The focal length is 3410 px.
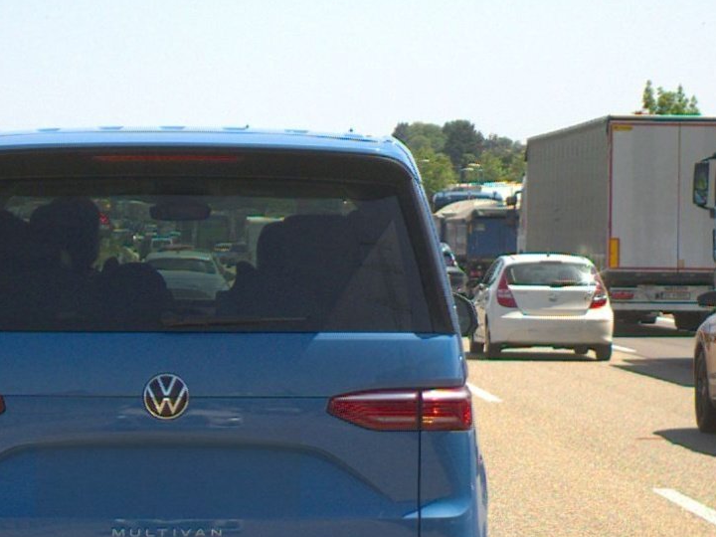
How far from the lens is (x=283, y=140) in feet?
32.9

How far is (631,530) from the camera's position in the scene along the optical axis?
62.6 ft

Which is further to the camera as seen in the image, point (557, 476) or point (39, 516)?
point (557, 476)

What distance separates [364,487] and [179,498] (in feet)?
1.73

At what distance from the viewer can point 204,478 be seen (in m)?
9.60

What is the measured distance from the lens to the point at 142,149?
9.81 metres

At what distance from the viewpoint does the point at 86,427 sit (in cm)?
953

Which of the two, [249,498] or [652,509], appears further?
[652,509]

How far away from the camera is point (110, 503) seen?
31.4 ft

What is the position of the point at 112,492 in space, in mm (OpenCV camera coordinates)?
(-691, 629, 9580)

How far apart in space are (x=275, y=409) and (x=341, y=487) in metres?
0.29

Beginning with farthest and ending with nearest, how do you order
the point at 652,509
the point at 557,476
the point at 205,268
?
1. the point at 557,476
2. the point at 652,509
3. the point at 205,268

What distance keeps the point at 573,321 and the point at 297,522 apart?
3764 cm

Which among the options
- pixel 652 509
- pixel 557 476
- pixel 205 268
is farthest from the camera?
pixel 557 476

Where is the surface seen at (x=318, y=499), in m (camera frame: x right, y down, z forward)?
(-0.11, 0.65, 9.62)

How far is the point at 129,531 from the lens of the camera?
31.5 ft

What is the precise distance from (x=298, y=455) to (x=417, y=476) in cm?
34

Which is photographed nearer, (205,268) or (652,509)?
(205,268)

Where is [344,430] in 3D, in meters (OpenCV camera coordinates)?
(-0.04, 0.45, 9.59)

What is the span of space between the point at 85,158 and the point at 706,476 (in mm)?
14498

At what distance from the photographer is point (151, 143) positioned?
9.97 meters

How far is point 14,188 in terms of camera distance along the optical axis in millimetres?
9659

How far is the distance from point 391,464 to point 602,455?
1642 centimetres
